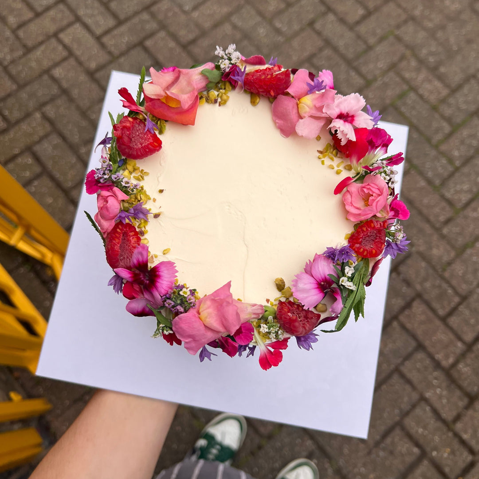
distance from the spot at pixel [282, 122] to the round cake at pixel [246, 205] (mm)? No need to be exact.
about 59 mm
distance from the fresh raspberry at pixel [135, 139] to the edible flower wreath at pixel [319, 272] (mm)? No need to be exact.
about 140 mm
distance from the spot at pixel [146, 358] to the white cake board at pixel [178, 373] (mm)? No need to be exact.
about 26 mm
distance from the spot at pixel [67, 102] to the spot at pixel [327, 239] (mm)? No need to be exact.
about 408 mm
Depth of the edible flower wreath from the viewer (mm)? No need to be exact.
about 379 mm
How far is the white cake board from where the picture was taken (mm)? No need to be exact.
about 467 mm
Say the depth of the round cake. Measure in mm. No need to be exact.
about 406 mm
